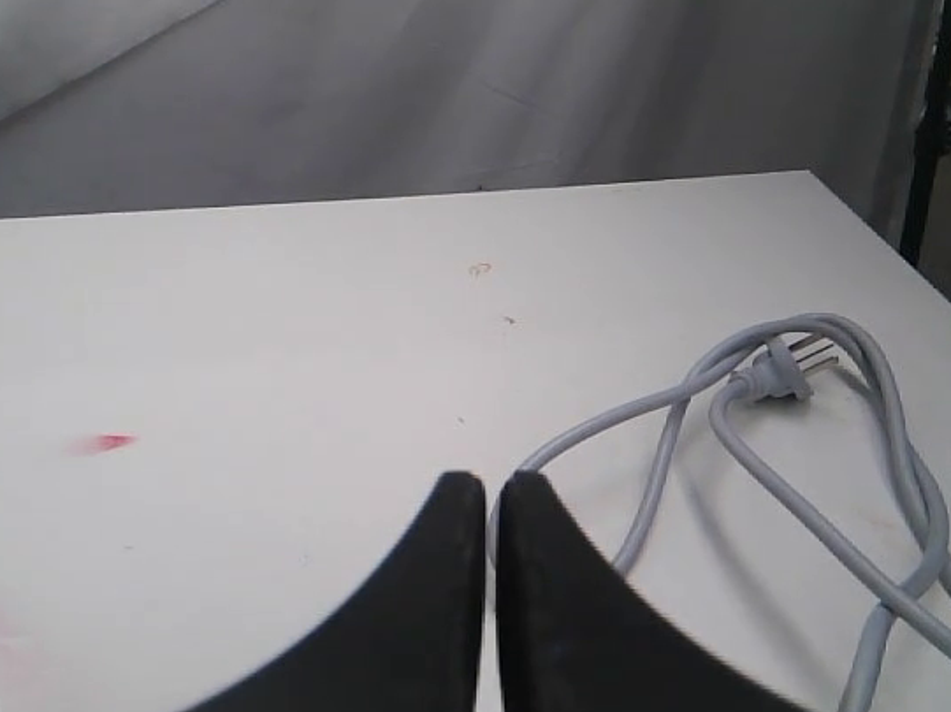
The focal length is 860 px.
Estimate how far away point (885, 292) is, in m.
0.529
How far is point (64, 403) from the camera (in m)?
0.463
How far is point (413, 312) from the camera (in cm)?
53.0
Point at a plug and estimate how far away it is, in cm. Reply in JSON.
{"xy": [781, 371], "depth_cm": 41.8}
